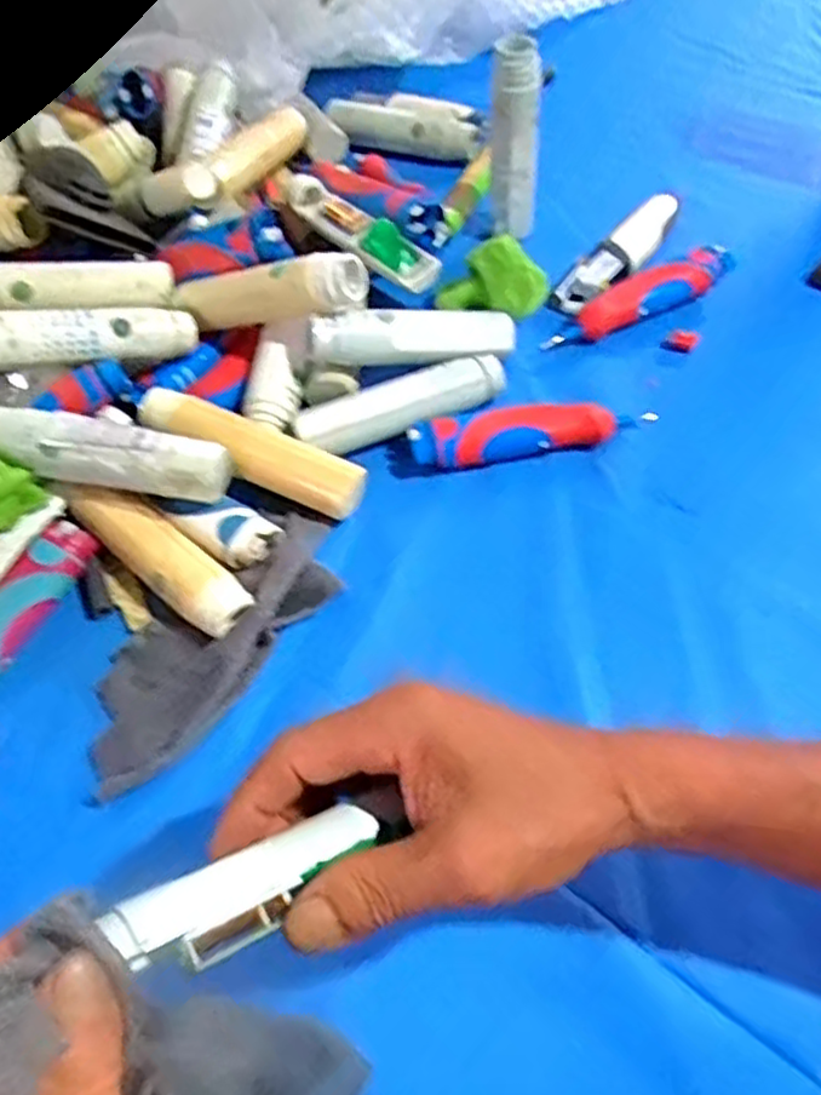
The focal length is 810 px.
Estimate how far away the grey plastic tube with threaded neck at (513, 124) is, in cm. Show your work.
Edge pixels: (518, 33), (509, 235)
Actual span ≈ 14.6 cm
Apparent span = √((518 − 509)² + (235 − 33)²) = 202 px
Depth = focal length × actual span / apparent span = 810 × 14.6 / 202 = 58.5 cm
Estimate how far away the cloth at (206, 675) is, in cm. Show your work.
Edge pixels: (322, 523), (92, 772)
Actual span ≈ 18.5 cm
Apparent span = √((322 − 92)² + (772 − 523)²) = 339 px
Depth = focal length × actual span / apparent span = 810 × 18.5 / 339 = 44.2 cm
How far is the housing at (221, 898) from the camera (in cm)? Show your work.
Edge pixels: (113, 947), (380, 828)
Actual span ≈ 9.7 cm
Apparent span = √((380 − 113)² + (947 − 828)²) = 292 px
Depth = focal length × actual span / apparent span = 810 × 9.7 / 292 = 26.9 cm
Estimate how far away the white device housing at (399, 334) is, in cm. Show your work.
Edge pixels: (308, 338), (516, 338)
Actual span ≈ 13.6 cm
Apparent span = 516 − 308 = 208 px
Depth = focal length × actual span / apparent span = 810 × 13.6 / 208 = 53.0 cm
